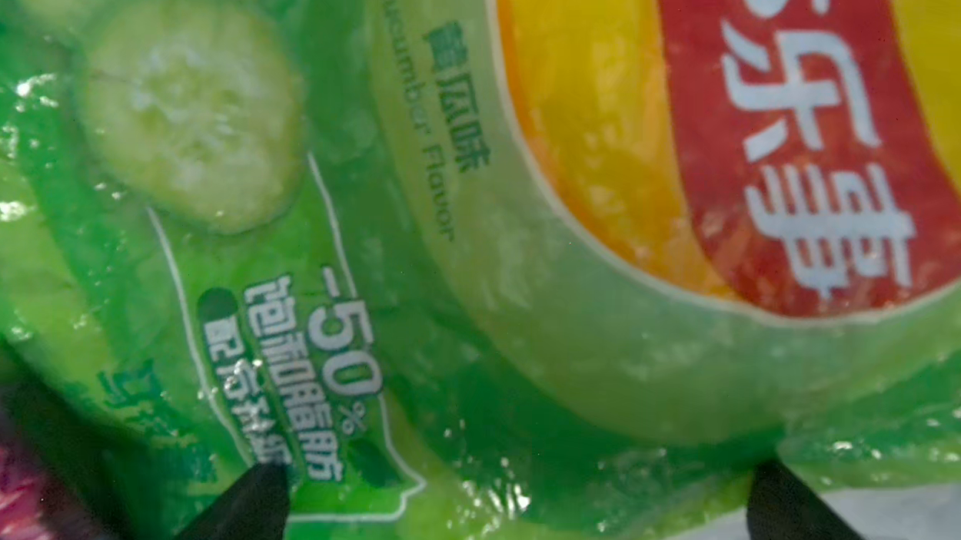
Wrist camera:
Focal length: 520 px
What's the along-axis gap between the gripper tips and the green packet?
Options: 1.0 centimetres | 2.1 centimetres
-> 1.0 centimetres
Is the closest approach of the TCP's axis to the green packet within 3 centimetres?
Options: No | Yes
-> No
